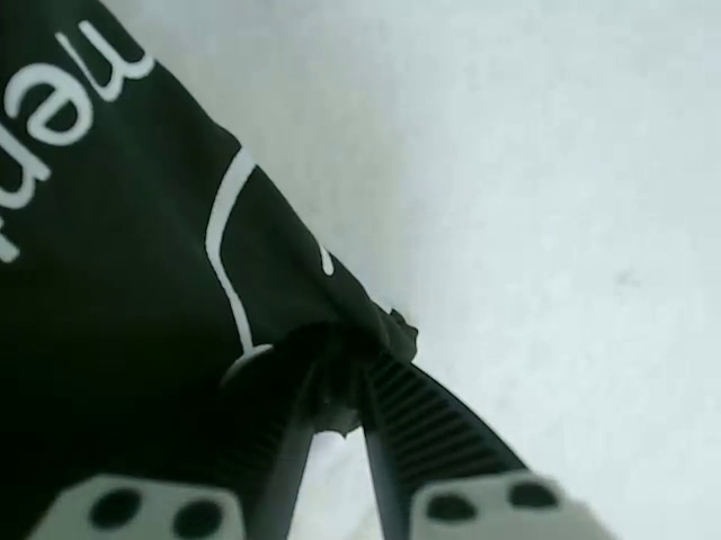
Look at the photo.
For the log: distance between the surface at (x=393, y=299) and the surface at (x=326, y=313)? Report lengths in m. Roughly is fine.
Answer: 0.02 m
What's the depth to the surface at (x=314, y=224)? Report lengths in m. Roughly is fine.
Answer: 0.12 m
Could you work out the distance between the surface at (x=597, y=18) and the surface at (x=165, y=267)? Report lengths in m. Roughly is fine.
Answer: 0.13 m
What distance separates the surface at (x=669, y=493) from the camera? Report lengths in m. Roughly is fine.
Answer: 0.15 m
Is the surface at (x=326, y=313) less than 0.08 m out from the lens?
Answer: No
How far is the surface at (x=165, y=267) from where the picture was taken? Report lengths in m. Roughly is fine.
Answer: 0.12 m
Is the surface at (x=393, y=299) more distant from the camera than 0.2 m?
Answer: No
